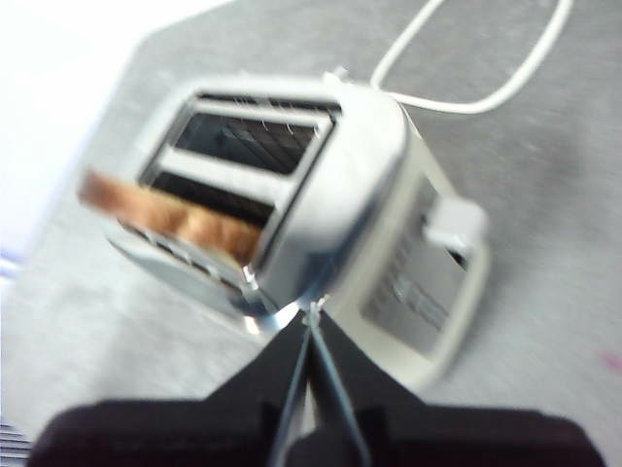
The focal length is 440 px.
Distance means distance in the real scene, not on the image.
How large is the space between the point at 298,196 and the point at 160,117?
0.186 metres

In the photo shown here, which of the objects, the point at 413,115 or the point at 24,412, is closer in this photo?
the point at 413,115

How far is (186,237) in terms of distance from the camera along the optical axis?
0.236 metres

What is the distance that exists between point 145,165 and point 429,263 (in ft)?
0.739

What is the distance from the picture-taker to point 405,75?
0.483 meters

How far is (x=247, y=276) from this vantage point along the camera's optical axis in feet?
0.747

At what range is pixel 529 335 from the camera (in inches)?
12.30

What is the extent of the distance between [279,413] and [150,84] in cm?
88.7

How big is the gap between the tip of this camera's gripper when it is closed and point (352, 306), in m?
0.082

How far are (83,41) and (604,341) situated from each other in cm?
103.0

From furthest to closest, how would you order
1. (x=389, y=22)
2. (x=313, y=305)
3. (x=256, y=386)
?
1. (x=389, y=22)
2. (x=313, y=305)
3. (x=256, y=386)

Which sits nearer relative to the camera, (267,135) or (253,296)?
(253,296)

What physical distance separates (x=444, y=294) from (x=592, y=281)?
112 millimetres

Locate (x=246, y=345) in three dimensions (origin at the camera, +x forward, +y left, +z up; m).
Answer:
(0.446, 0.073, -0.116)

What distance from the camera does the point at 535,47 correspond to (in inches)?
16.05

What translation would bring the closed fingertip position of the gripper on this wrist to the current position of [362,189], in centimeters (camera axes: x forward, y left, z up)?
(8.1, -2.2, 4.7)

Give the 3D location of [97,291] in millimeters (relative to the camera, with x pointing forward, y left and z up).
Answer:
(638, 320, -86)

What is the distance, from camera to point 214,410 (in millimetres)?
57

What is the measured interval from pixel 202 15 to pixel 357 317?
81.1cm

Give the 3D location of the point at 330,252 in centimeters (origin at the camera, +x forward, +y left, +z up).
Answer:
(21.0, -0.6, -1.0)

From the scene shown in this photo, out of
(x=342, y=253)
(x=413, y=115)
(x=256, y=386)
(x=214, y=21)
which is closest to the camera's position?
(x=256, y=386)

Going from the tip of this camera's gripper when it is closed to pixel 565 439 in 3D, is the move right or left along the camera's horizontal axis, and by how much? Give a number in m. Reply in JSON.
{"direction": "right", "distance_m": 0.031}

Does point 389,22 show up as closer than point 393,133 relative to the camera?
No

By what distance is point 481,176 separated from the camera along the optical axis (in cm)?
38.3

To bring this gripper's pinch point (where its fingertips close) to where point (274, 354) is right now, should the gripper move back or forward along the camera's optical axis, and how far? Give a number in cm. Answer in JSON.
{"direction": "back", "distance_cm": 3.6}

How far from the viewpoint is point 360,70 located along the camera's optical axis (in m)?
0.529

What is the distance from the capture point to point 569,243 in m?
0.323
